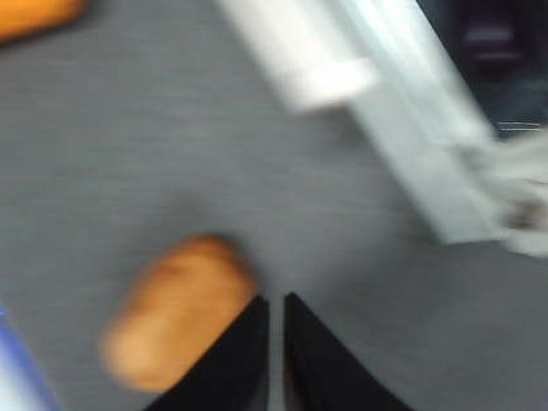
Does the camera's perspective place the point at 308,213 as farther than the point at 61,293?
Yes

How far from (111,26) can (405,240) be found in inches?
9.72

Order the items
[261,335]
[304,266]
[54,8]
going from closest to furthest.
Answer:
1. [261,335]
2. [54,8]
3. [304,266]

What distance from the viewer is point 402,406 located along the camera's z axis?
0.080 m

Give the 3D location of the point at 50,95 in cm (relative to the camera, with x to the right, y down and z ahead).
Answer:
(-13.7, -6.7, 35.5)

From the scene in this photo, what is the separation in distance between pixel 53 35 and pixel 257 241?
0.600 feet

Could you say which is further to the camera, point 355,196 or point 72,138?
point 355,196

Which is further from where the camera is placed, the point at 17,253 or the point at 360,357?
the point at 360,357

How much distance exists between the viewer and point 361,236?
0.406 m

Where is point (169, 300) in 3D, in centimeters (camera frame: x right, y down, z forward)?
(-5.5, 5.0, 31.1)

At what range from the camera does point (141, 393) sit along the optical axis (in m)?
0.353

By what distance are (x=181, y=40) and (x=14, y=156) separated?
0.419 feet

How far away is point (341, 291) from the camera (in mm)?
397

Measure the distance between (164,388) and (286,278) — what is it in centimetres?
11.0

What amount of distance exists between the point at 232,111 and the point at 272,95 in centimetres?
3.1

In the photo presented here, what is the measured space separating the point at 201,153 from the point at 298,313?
27.8 cm

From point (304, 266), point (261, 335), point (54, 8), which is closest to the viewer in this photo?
point (261, 335)

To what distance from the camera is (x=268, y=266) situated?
1.261 ft

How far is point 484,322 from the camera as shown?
42.6cm

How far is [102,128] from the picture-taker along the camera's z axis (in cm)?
36.2

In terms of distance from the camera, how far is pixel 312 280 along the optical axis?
0.392 meters

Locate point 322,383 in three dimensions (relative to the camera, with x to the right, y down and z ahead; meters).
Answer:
(0.007, 0.025, 0.085)

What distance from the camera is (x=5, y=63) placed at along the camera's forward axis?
1.144 feet
